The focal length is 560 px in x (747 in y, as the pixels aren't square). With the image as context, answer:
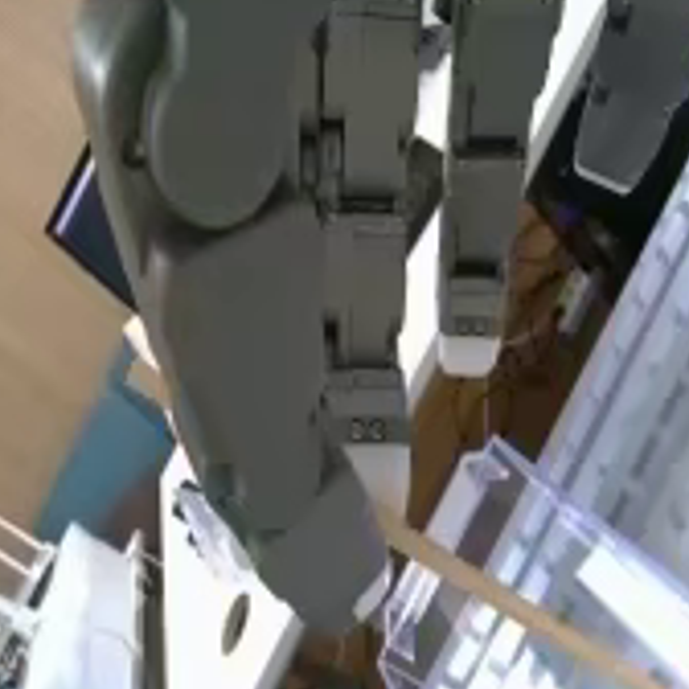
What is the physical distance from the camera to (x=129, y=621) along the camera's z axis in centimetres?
106.6

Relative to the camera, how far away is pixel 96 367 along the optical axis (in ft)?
8.44

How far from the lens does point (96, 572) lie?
1128mm

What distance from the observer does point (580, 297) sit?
1.41m

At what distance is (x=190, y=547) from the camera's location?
0.96 meters

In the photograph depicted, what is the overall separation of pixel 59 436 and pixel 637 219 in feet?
8.23

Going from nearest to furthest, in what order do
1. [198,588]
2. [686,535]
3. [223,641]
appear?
[686,535] < [223,641] < [198,588]

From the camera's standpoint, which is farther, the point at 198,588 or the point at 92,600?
the point at 92,600

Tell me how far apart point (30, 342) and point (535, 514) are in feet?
8.62

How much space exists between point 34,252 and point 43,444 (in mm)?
658

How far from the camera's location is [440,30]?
96.9 centimetres

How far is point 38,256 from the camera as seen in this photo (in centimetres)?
243.2

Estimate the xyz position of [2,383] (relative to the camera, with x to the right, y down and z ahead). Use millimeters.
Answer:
(-1495, 128, 2477)

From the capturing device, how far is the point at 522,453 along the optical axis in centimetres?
143.6

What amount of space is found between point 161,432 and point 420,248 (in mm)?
1947

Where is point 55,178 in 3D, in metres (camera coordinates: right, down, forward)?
(-1.229, -0.533, 2.398)

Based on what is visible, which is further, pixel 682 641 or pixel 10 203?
pixel 10 203

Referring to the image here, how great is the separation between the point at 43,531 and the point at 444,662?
2562mm

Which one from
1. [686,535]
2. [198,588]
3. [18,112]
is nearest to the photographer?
[686,535]

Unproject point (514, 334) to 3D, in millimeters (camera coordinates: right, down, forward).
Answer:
(498, -23, 1631)

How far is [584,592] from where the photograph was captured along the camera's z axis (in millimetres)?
273

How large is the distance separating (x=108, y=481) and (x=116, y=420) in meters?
0.21

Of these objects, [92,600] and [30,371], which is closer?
[92,600]
